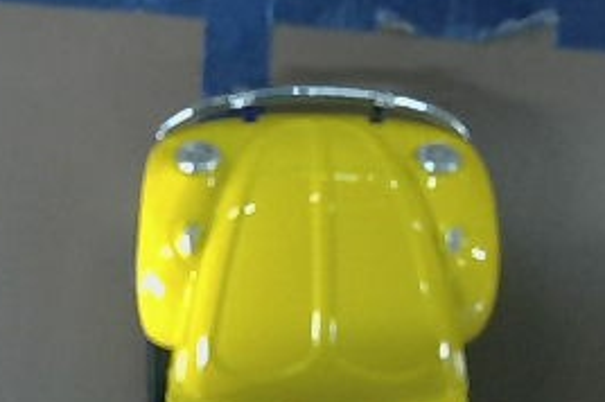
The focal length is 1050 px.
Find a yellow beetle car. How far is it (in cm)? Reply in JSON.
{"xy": [317, 267], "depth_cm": 12.7}
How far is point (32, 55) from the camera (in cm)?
15.3
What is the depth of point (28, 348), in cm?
15.8
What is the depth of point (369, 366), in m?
0.126
